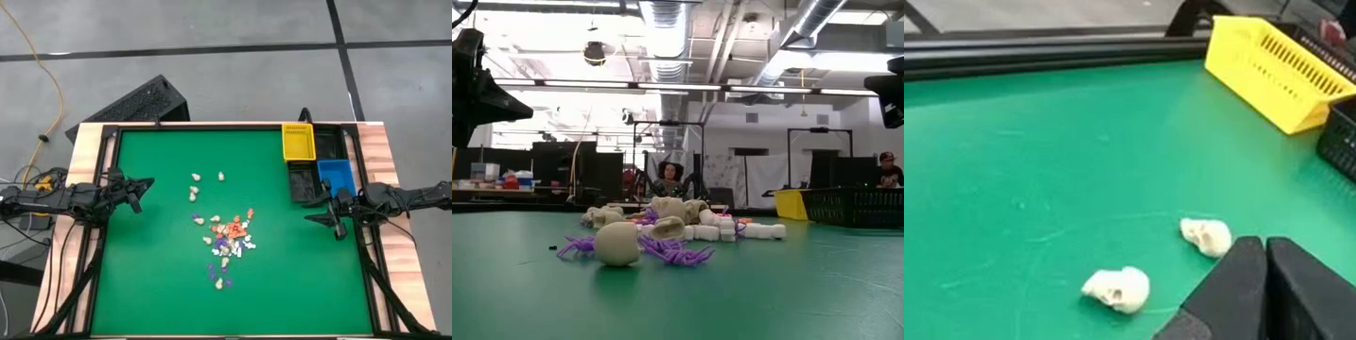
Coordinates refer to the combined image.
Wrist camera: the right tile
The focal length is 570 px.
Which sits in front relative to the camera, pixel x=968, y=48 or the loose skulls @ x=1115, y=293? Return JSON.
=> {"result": "loose skulls @ x=1115, y=293"}
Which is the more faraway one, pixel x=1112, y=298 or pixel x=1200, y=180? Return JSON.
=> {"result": "pixel x=1200, y=180"}
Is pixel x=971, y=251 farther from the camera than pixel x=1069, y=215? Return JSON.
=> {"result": false}
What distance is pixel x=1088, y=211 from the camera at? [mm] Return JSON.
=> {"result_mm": 372}
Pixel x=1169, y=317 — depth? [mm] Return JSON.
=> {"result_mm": 326}
